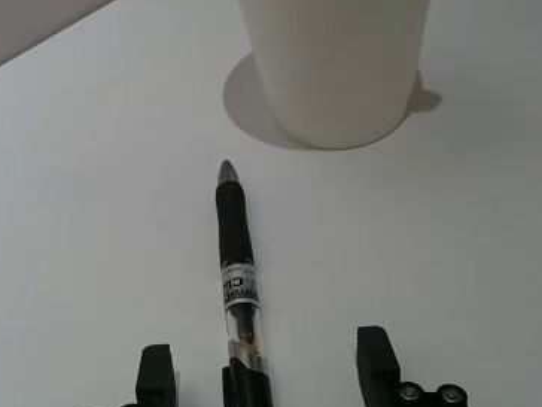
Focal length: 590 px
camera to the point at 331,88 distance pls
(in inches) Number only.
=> 9.1
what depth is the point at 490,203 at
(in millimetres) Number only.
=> 235
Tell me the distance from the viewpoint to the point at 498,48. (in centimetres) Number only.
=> 29.6
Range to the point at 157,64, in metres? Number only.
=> 0.316
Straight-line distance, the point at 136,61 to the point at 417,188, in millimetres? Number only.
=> 169
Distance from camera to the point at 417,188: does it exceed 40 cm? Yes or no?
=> no
